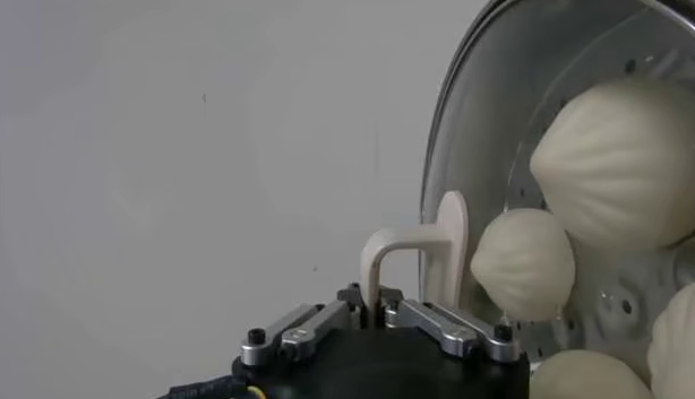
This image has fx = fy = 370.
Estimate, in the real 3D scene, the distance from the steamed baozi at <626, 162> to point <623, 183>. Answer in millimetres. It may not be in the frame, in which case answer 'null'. 9 mm
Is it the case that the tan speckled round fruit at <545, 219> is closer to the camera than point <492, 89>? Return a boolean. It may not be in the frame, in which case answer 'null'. null
